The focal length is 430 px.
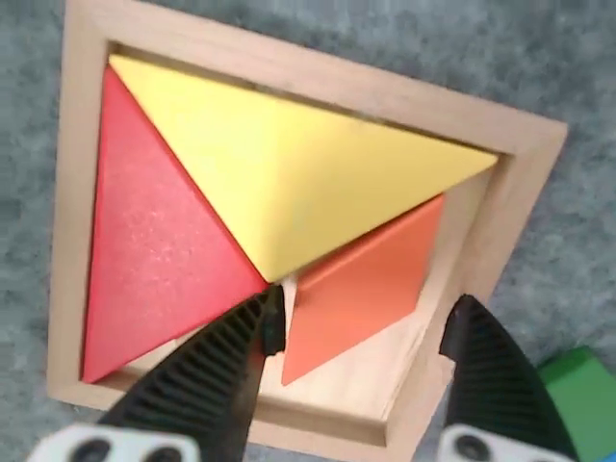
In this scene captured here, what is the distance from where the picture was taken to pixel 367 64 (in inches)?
4.33

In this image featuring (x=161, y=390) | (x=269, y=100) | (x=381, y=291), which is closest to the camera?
(x=161, y=390)

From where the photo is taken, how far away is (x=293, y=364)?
135mm

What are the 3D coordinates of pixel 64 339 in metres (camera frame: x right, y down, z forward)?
(-0.076, 0.033, 0.131)

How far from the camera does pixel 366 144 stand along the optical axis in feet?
0.352

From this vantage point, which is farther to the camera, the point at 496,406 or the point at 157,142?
the point at 157,142

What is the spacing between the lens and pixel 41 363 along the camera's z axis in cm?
14.6

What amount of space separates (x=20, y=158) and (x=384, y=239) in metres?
0.103

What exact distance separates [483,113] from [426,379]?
8.1 centimetres

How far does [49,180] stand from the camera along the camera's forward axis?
12.3 centimetres

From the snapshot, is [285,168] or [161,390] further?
[285,168]

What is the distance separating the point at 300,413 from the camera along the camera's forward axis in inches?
5.84

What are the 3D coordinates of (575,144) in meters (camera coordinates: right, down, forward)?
(0.069, -0.023, 0.116)

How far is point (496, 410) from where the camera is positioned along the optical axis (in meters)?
0.084

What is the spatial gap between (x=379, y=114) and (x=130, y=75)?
6.0 cm

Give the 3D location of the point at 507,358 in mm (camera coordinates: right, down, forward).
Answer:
(42, 28, 97)

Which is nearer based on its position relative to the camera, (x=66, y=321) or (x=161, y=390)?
(x=161, y=390)

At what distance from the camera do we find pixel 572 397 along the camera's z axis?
13.6 centimetres

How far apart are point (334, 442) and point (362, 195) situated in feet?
0.283

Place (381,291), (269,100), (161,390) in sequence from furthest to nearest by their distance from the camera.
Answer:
(381,291) → (269,100) → (161,390)

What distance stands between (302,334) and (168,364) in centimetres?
4.8

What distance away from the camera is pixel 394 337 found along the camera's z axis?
139 millimetres

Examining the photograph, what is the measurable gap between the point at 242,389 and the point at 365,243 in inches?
2.02
